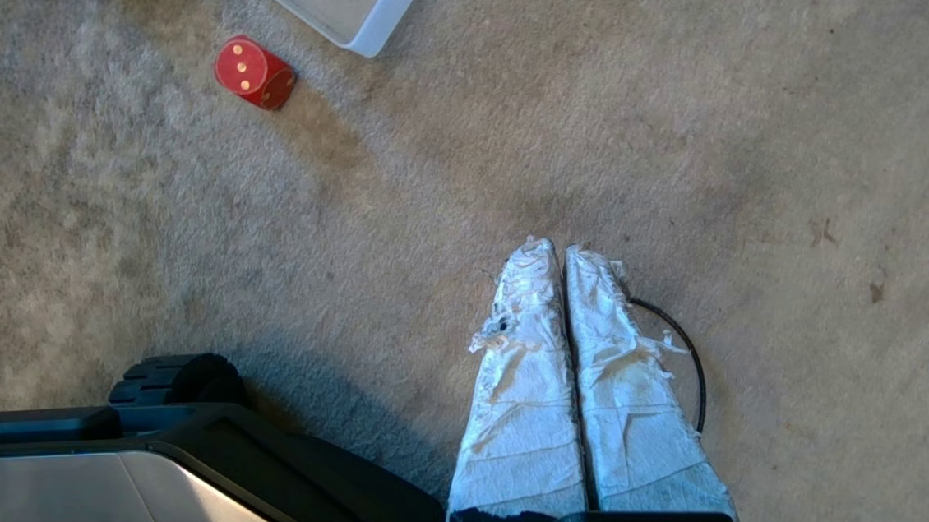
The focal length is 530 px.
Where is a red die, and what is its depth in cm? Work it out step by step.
Pixel: (254, 73)
Endpoints: (239, 95), (268, 52)
Apparent span = sqrt((268 - 239)**2 + (95 - 52)**2) = 52 px
Real span ~ 4.6 cm
Depth = focal length * real span / apparent span = 530 * 4.6 / 52 = 46.9 cm
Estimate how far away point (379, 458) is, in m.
0.57
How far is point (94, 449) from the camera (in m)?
0.30
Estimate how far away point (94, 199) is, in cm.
53.2
